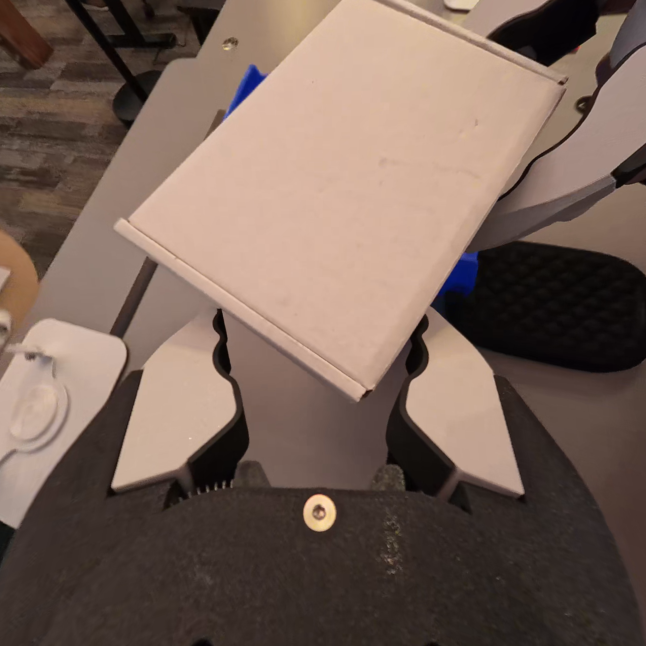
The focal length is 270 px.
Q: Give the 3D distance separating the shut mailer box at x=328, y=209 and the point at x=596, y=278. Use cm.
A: 32.5 cm.
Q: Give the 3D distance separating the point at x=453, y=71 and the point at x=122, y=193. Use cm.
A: 50.5 cm.
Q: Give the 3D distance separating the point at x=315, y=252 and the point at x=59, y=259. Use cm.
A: 51.5 cm.
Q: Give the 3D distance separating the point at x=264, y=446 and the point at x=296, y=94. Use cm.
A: 29.4 cm.
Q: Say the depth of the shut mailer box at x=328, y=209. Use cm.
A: 9.5 cm.
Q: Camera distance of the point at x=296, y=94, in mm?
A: 107 mm.
